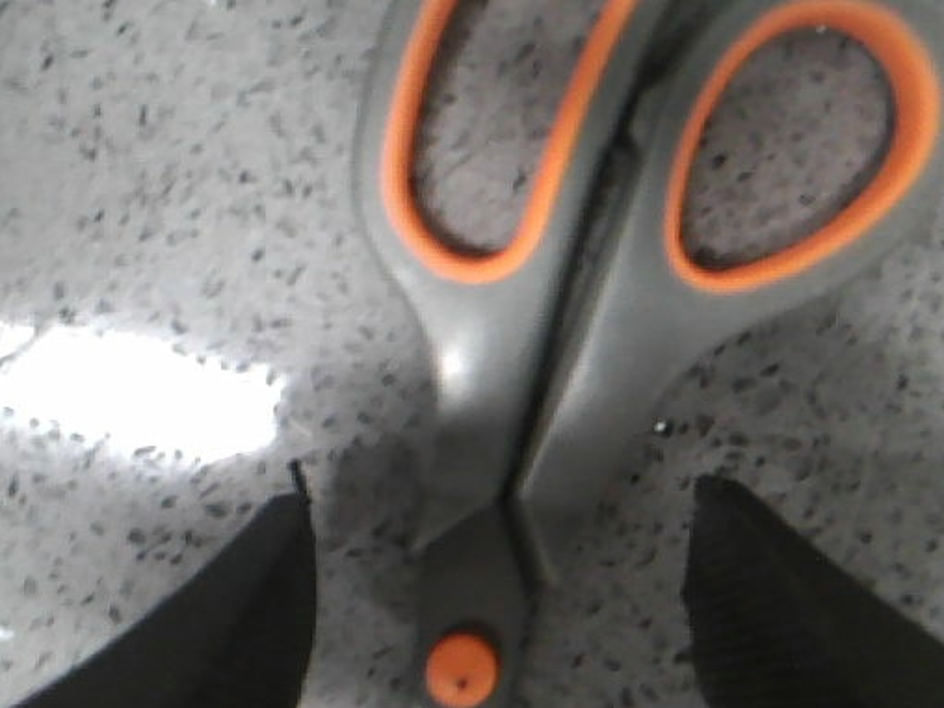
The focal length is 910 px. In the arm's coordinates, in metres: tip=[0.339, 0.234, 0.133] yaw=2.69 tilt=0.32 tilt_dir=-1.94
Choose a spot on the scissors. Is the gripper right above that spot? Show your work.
Scissors: pixel (550, 381)
Where the gripper would land: (516, 531)
Error right in the image ≈ 0.005 m
Error up in the image ≈ 0.021 m
Image right, in the arm's axes = (cos(yaw), sin(yaw)) = (cos(2.69), sin(2.69)) = (-0.900, 0.436)
Image up, in the arm's axes = (-sin(yaw), cos(yaw)) = (-0.436, -0.900)
Move = error right × image right + error up × image up = 0.005 × (-0.900, 0.436) + 0.021 × (-0.436, -0.900) = (-0.014, -0.017) m
Goal = tip + move = (0.339, 0.234) + (-0.014, -0.017) = (0.325, 0.217) m
Distance to move = √((-0.014)² + (-0.017)²) = 0.022 m
Lined up (within 0.02 m)? 0.022 ≥ 0.02, so no
